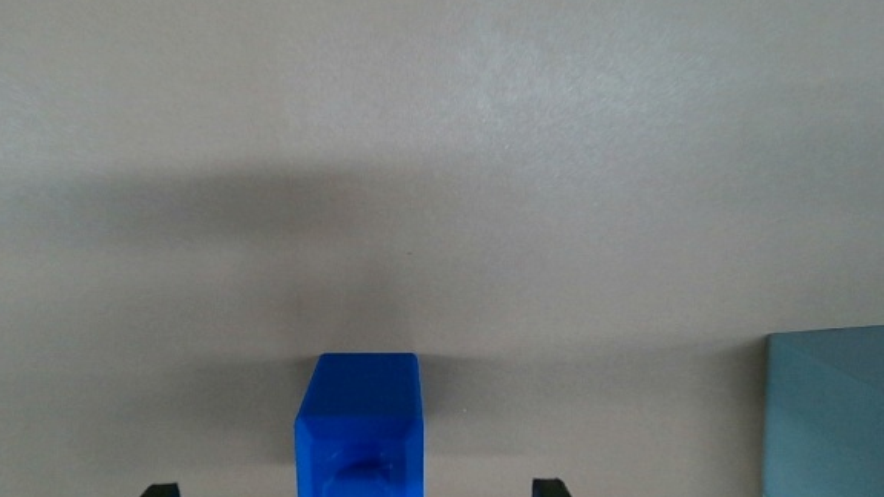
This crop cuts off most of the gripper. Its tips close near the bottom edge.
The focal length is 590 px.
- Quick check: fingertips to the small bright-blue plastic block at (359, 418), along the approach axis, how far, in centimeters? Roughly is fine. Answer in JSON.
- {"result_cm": 5}
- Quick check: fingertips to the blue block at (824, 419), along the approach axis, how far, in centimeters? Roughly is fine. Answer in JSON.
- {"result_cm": 8}
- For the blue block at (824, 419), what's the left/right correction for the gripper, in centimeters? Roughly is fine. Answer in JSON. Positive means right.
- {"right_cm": 18}
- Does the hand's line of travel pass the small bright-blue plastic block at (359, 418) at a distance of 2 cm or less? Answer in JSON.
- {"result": true}
